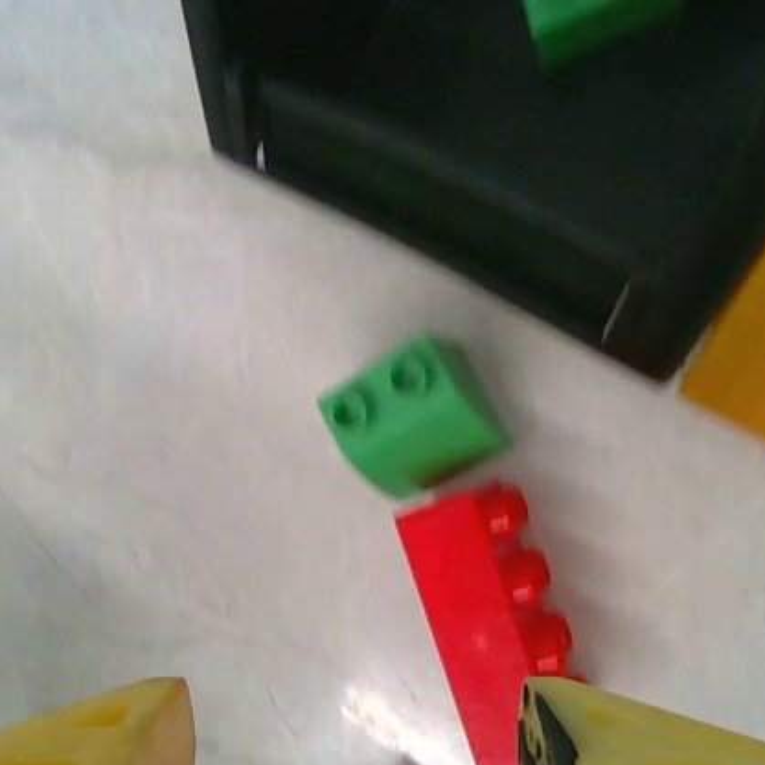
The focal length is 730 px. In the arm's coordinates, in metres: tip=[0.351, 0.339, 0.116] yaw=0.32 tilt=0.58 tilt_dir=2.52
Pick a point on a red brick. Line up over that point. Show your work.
Red brick: at (486, 616)
Spot straight below the gripper: (468, 603)
Offset right in the picture ≈ 0.003 m
Offset up in the picture ≈ -0.003 m
Picture right, in the arm's axes = (cos(yaw), sin(yaw)) = (cos(0.32), sin(0.32)) = (0.949, 0.315)
Picture up, in the arm's axes = (-sin(yaw), cos(yaw)) = (-0.315, 0.949)
Move = offset right × picture right + offset up × picture up = 0.003 × (0.949, 0.315) + (-0.003) × (-0.315, 0.949) = (0.004, -0.002) m
New position = tip + move = (0.351, 0.339) + (0.004, -0.002) = (0.355, 0.337) m
Length of the move = √(0.004² + (-0.002)²) = 0.004 m
Lined up already (within 0.02 m)? 0.004 < 0.02, so yes
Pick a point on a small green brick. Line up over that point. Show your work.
Small green brick: at (414, 414)
Spot straight below the gripper: (468, 603)
Offset right in the picture ≈ -0.012 m
Offset up in the picture ≈ 0.041 m
Picture right, in the arm's axes = (cos(yaw), sin(yaw)) = (cos(0.32), sin(0.32)) = (0.949, 0.315)
Picture up, in the arm's axes = (-sin(yaw), cos(yaw)) = (-0.315, 0.949)
Move = offset right × picture right + offset up × picture up = -0.012 × (0.949, 0.315) + 0.041 × (-0.315, 0.949) = (-0.024, 0.035) m
New position = tip + move = (0.351, 0.339) + (-0.024, 0.035) = (0.327, 0.374) m
Length of the move = √((-0.024)² + 0.035²) = 0.042 m
Lined up already (within 0.02 m)? 0.042 ≥ 0.02, so no
